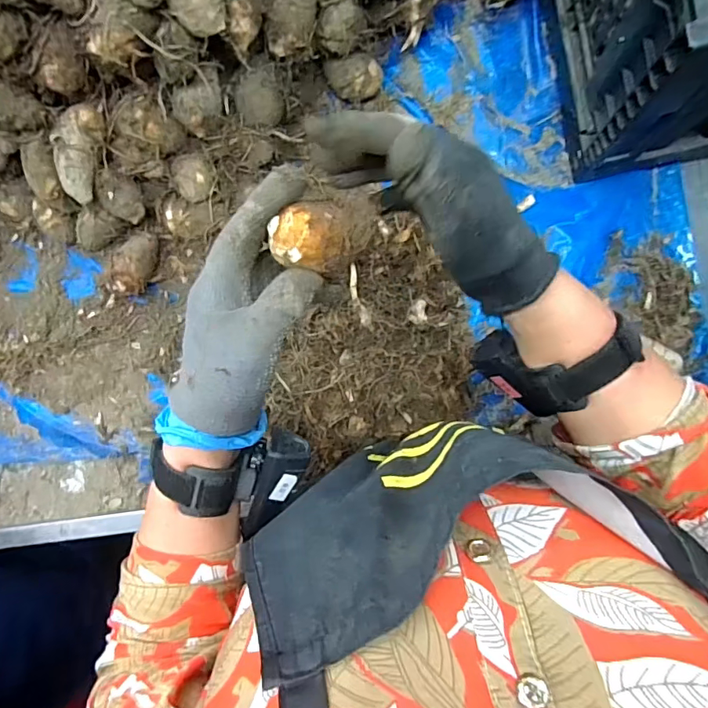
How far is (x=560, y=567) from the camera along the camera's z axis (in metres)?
0.231

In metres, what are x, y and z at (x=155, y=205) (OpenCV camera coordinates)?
(-0.195, -0.145, 0.462)

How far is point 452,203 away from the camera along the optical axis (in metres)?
0.260

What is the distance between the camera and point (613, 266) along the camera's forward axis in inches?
20.17

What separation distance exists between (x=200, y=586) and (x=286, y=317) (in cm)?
18.6

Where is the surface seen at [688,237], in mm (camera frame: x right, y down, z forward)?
(320, -113, 513)

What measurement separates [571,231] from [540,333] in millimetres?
253

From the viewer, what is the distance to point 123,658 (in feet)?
0.969

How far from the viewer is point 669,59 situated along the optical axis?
0.316 meters

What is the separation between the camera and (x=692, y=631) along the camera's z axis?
0.648ft

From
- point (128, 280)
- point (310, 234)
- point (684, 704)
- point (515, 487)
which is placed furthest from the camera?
point (128, 280)

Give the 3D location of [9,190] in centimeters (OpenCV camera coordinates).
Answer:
(-35.0, -16.5, 46.3)

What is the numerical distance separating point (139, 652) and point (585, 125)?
0.554 m

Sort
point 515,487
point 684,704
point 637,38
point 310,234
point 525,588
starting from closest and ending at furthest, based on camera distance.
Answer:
1. point 684,704
2. point 525,588
3. point 310,234
4. point 515,487
5. point 637,38

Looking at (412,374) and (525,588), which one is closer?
(525,588)

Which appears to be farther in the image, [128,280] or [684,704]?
[128,280]

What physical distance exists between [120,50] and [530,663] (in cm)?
44.7

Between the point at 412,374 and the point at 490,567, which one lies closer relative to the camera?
the point at 490,567

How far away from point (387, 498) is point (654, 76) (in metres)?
0.316

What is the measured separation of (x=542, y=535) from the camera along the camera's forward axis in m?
0.248

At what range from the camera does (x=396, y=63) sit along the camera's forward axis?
0.513 meters

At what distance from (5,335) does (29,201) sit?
0.143 meters

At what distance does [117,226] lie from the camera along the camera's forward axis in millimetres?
466
